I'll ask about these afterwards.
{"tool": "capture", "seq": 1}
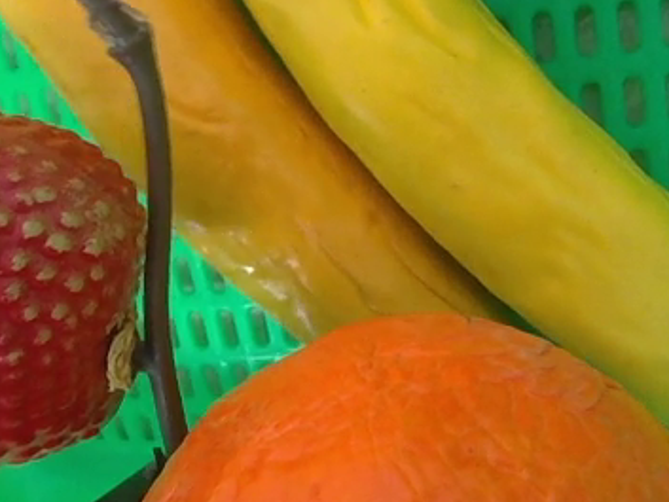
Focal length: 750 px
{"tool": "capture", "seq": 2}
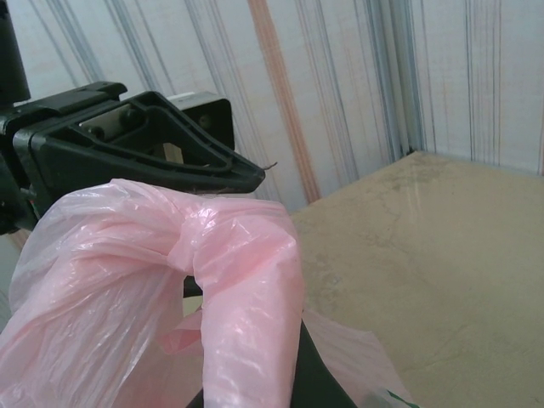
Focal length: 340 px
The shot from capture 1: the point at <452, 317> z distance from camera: 83 millimeters
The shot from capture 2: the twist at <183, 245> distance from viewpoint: 87 millimeters
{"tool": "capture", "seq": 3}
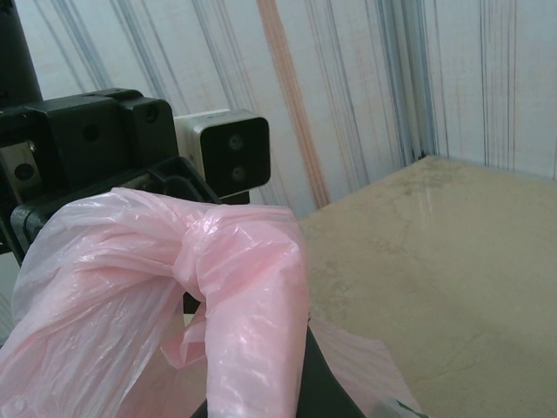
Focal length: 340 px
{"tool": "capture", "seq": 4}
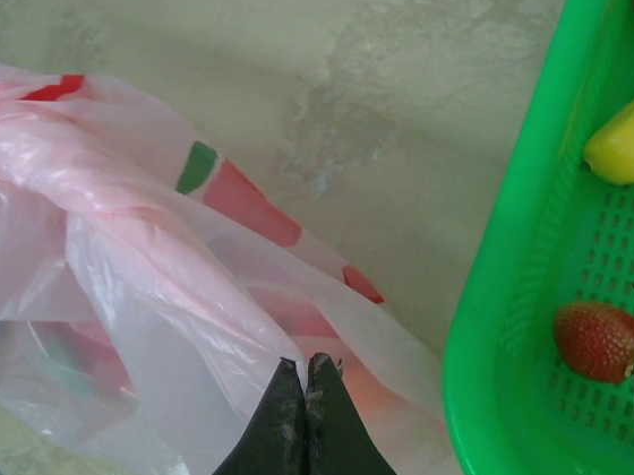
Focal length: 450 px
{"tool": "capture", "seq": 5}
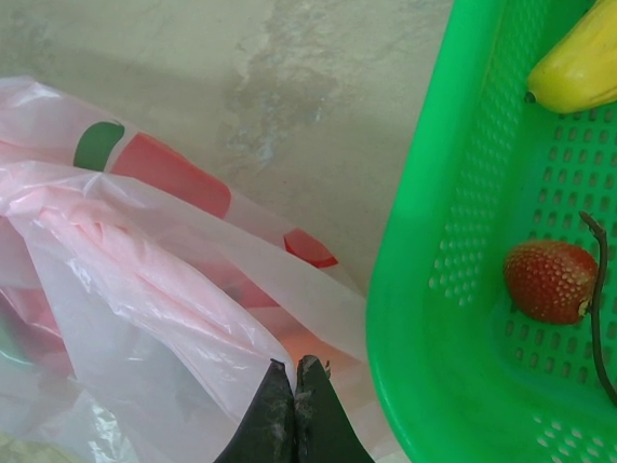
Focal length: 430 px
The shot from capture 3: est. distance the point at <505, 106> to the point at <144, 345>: 661 millimeters
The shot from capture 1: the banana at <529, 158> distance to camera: 90 millimeters
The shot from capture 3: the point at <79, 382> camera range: 85 millimeters
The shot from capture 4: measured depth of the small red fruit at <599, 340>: 205 millimeters
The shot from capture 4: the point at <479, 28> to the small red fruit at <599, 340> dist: 224 millimeters
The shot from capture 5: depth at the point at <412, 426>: 133 millimeters
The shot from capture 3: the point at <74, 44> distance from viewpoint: 506 millimeters
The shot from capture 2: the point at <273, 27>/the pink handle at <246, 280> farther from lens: the point at <273, 27>
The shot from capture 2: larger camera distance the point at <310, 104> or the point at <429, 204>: the point at <310, 104>
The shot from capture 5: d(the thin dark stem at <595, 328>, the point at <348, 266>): 122 millimeters
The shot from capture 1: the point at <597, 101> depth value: 118 millimeters
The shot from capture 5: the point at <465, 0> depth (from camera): 161 millimeters
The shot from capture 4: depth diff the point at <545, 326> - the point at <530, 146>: 59 millimeters
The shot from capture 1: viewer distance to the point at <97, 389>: 83 millimeters
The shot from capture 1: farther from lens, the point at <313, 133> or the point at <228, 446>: the point at <313, 133>
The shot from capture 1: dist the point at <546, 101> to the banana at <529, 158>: 8 millimeters
